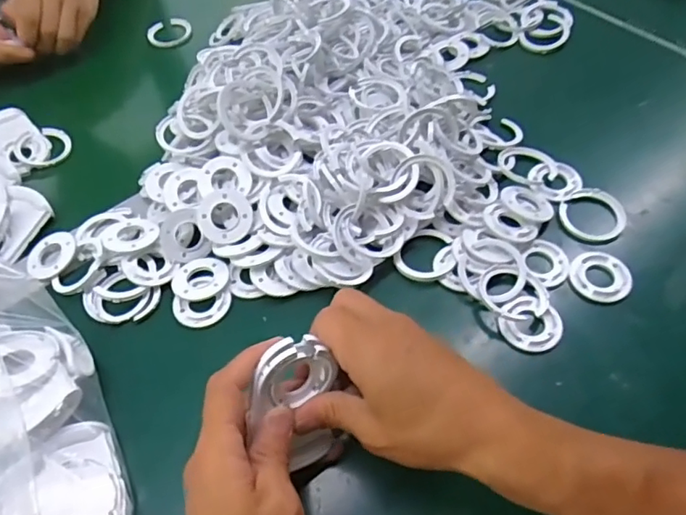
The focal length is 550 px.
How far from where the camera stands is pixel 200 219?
444 mm

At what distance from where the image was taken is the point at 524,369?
388 millimetres

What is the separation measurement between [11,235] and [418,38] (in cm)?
43.6

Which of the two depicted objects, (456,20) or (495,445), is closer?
(495,445)

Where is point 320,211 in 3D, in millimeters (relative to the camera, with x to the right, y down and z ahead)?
(-18, -37, 439)

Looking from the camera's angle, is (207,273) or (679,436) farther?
(207,273)

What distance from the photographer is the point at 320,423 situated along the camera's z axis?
12.63 inches

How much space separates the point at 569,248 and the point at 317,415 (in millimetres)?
259

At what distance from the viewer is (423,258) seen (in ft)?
1.46

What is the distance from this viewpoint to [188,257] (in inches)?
17.70

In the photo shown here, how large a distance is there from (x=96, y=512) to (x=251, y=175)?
26.4 cm

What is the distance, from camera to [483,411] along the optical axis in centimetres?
27.3

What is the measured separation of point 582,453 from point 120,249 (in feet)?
1.16

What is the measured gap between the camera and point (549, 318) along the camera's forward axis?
0.40m

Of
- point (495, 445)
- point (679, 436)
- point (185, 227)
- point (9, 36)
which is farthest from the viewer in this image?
point (9, 36)

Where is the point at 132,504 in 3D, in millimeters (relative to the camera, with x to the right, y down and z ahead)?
(-131, 154, 344)

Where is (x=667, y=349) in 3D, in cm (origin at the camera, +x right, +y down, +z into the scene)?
(23.0, 6.5, 39.0)

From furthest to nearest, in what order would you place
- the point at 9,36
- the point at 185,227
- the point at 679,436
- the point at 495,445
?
the point at 9,36 → the point at 185,227 → the point at 679,436 → the point at 495,445

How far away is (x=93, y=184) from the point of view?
0.79 metres

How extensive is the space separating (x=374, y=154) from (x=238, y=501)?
0.29m

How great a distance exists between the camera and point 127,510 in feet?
1.11

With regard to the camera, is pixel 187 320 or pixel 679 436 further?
pixel 187 320

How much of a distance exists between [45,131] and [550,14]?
54.8cm
